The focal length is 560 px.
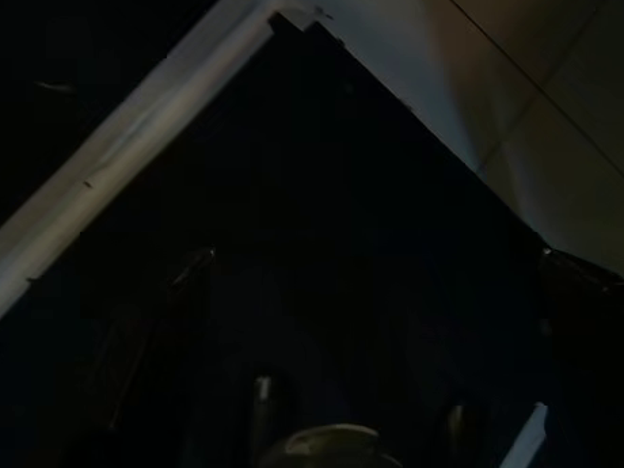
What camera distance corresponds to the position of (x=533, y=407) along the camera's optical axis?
29.22 inches

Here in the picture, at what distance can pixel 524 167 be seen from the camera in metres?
0.791

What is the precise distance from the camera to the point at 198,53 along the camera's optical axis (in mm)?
676

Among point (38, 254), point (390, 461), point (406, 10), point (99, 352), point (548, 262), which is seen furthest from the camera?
point (406, 10)

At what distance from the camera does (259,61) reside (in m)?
0.697

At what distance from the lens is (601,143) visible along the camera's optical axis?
0.822 meters

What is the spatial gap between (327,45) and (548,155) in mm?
368

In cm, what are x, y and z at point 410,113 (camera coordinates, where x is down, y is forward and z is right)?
(-16.8, 75.3, 13.7)

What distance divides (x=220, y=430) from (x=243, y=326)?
0.118 m

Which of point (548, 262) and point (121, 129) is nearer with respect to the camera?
point (548, 262)

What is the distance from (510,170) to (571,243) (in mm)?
143

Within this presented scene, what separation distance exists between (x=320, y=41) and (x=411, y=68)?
13.6 cm

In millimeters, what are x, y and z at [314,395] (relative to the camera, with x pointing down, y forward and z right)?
(191, 669, 4)

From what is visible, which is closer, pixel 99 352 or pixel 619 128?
pixel 99 352

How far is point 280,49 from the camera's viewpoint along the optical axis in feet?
2.320

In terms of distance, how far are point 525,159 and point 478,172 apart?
8.4cm

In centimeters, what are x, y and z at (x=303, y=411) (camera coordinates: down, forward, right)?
(20.9, 66.4, -0.9)

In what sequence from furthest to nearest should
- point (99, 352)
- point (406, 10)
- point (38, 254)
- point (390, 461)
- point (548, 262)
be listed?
point (406, 10), point (38, 254), point (390, 461), point (548, 262), point (99, 352)

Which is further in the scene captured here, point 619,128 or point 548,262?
point 619,128

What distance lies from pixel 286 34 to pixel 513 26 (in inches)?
14.07

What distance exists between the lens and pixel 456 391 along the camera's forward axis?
718 millimetres

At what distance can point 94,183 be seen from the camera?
0.633 m

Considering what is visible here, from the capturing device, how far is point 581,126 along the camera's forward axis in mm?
818
